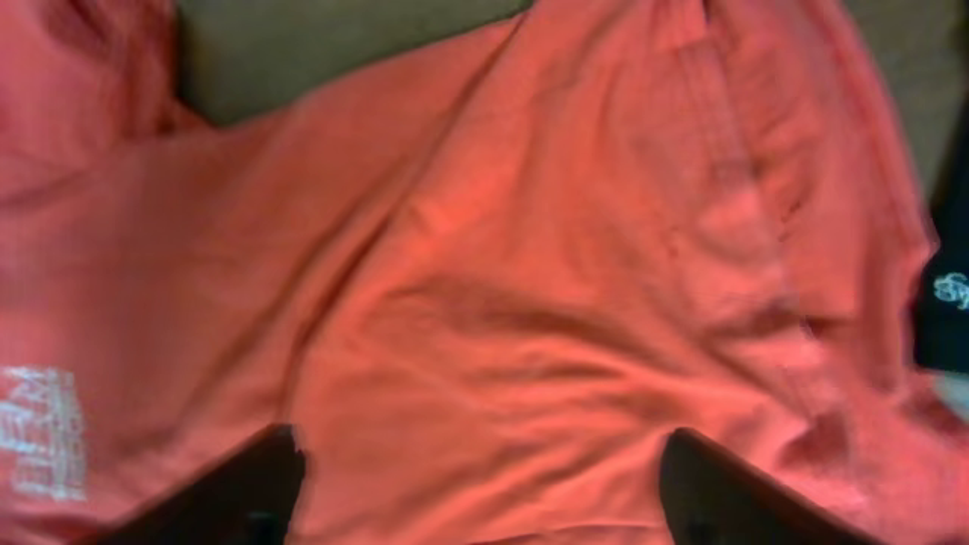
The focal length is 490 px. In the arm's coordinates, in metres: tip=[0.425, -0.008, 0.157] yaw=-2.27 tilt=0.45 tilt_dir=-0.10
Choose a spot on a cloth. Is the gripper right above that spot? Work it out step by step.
Cloth: pixel (560, 247)
Going straight down, the gripper lands at: (565, 323)
Gap right in the picture ≈ -0.003 m
Gap up in the picture ≈ 0.038 m
Picture right, in the arm's axes = (cos(yaw), sin(yaw)) = (cos(-2.27), sin(-2.27)) = (-0.644, -0.765)
Picture up, in the arm's axes = (-sin(yaw), cos(yaw)) = (0.765, -0.644)
Move = gap right · picture right + gap up · picture up = -0.003 · (-0.644, -0.765) + 0.038 · (0.765, -0.644) = (0.031, -0.022) m
Goal = tip + move = (0.425, -0.008) + (0.031, -0.022) = (0.456, -0.030) m
Distance to move = √(0.031² + (-0.022)²) = 0.038 m
Lined up (within 0.02 m)? 0.038 ≥ 0.02, so no
